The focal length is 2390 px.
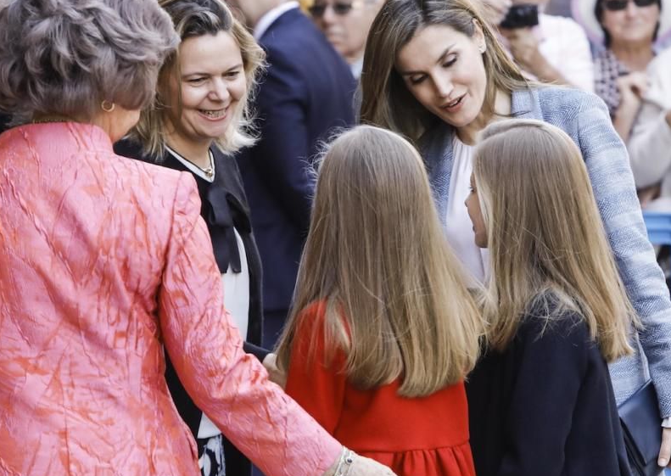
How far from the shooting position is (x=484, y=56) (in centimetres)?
611

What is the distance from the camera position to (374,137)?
4.99 meters

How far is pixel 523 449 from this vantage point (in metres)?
4.87

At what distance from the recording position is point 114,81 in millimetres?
4231

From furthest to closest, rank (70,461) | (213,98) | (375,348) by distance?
1. (213,98)
2. (375,348)
3. (70,461)

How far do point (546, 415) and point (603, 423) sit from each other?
0.59 ft

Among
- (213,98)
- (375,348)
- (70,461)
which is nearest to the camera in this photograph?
(70,461)

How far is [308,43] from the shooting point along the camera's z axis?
8830 millimetres

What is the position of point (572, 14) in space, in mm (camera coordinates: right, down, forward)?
(989, -936, 9983)

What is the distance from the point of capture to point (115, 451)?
13.4 feet

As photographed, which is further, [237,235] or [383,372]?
[237,235]

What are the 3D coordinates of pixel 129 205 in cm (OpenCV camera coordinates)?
(-36, -6, 415)

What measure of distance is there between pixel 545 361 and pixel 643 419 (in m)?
0.65

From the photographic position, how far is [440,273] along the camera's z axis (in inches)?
196

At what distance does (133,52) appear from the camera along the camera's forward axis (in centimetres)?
423

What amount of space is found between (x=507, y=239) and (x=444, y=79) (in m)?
0.80

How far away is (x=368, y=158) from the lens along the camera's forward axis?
4922mm

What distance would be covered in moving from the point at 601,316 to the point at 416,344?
1.55 feet

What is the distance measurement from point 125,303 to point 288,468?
482mm

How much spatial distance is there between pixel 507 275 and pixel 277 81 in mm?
3554

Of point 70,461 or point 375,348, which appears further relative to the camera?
point 375,348

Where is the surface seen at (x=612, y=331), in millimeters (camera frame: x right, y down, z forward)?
(585, 197, 5053)

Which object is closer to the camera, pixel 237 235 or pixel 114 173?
pixel 114 173
